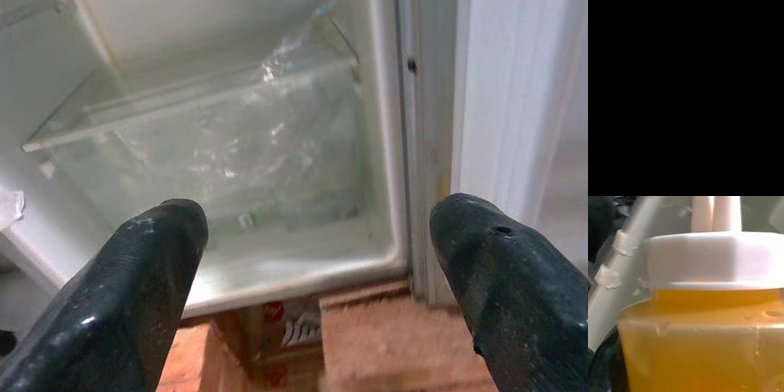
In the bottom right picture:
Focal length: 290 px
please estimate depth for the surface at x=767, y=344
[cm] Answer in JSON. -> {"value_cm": 5.4}
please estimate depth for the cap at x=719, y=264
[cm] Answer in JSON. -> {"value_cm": 5.9}
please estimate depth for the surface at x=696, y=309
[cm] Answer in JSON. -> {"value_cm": 6.0}
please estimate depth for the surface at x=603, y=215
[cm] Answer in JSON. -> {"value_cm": 96.3}
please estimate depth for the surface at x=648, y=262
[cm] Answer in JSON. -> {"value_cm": 6.6}
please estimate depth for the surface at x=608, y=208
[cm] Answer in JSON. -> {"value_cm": 97.7}
